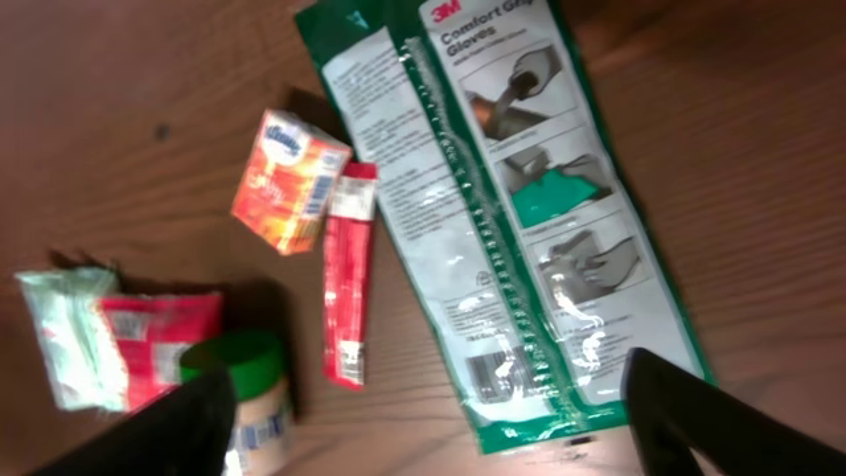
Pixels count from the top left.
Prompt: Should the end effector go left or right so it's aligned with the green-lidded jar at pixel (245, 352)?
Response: left

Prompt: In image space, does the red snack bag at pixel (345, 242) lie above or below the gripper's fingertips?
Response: above

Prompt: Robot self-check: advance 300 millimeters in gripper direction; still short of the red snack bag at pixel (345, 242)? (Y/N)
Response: N

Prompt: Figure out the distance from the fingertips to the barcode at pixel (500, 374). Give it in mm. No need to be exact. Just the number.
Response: 171

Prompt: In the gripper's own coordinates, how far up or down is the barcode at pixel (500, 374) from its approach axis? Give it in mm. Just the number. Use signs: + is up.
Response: -108

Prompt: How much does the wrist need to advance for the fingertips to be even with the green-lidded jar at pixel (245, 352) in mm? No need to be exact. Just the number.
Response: 150

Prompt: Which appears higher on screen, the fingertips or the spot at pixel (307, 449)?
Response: the fingertips

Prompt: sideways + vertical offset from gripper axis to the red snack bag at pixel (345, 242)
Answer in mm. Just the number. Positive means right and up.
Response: (-47, -44)

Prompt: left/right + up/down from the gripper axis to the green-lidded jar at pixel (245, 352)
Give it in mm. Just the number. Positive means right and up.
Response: (-115, -114)

